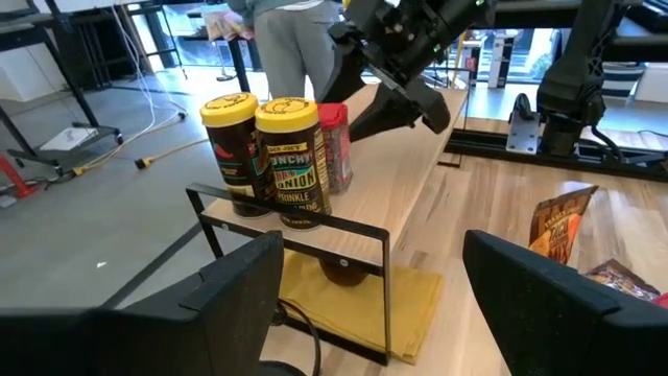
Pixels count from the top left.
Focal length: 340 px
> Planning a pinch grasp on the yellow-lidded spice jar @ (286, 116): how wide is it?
4.4 centimetres
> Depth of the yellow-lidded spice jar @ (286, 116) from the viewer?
24.8 centimetres
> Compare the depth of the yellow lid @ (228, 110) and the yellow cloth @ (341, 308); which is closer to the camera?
The yellow lid
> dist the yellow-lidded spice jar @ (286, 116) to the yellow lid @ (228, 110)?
5.4 centimetres
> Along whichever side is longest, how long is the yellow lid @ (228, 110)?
4.5 centimetres
